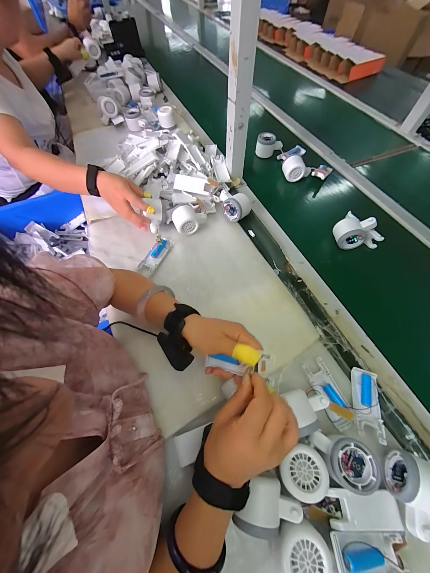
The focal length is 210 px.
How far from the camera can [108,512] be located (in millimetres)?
210

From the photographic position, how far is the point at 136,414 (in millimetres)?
290

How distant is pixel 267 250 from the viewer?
0.507m

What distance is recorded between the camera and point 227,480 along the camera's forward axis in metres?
0.226

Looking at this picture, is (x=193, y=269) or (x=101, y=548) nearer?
(x=101, y=548)

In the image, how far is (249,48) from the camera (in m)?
0.401

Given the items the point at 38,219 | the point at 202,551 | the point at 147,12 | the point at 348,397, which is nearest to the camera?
the point at 202,551

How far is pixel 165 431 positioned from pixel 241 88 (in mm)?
662

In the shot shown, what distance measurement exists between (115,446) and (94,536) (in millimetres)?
65

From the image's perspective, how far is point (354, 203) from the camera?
61.9cm

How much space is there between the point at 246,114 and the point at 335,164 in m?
0.365

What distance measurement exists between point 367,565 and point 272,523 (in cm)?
11.1

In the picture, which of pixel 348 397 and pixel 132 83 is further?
pixel 132 83

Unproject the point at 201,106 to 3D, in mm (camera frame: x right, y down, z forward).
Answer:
(-106, -1413, 1669)

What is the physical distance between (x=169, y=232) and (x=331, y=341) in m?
0.430

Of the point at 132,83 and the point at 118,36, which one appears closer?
the point at 132,83

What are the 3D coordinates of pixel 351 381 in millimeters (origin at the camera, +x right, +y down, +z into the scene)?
(237, 165, 371)

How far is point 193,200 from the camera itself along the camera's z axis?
568 millimetres

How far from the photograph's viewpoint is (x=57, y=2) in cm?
134.8

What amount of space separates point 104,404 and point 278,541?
0.856ft

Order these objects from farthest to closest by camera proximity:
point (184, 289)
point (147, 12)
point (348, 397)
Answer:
point (147, 12) > point (184, 289) > point (348, 397)

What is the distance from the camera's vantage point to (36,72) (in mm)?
850

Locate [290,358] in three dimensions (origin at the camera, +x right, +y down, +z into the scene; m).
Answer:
(0.136, 0.129, 0.381)
